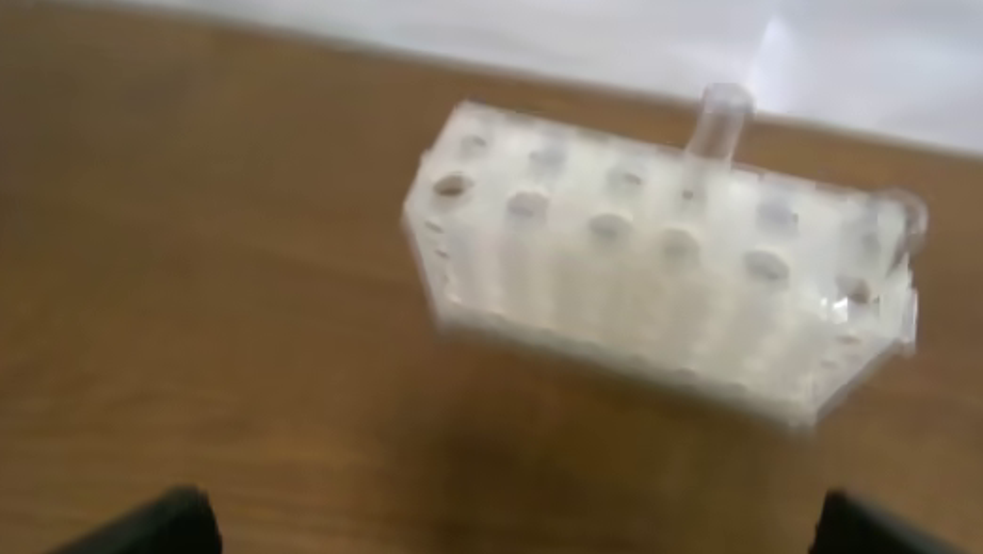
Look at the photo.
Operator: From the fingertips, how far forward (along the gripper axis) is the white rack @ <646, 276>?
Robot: 13.4 centimetres
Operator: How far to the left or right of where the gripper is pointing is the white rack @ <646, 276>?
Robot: right 3.8 centimetres
